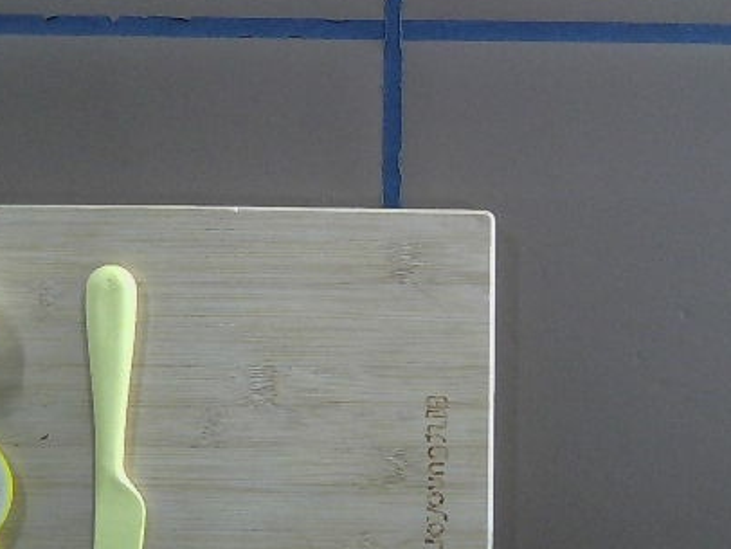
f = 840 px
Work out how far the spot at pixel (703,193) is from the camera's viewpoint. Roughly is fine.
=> 40 centimeters
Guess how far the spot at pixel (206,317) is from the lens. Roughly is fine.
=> 39 centimeters
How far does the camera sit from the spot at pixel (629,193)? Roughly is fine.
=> 40 centimeters
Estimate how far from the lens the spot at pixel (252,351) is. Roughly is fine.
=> 39 centimeters
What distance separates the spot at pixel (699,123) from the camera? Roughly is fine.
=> 40 centimeters
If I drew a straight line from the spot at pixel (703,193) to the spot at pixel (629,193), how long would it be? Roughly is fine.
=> 4 centimeters
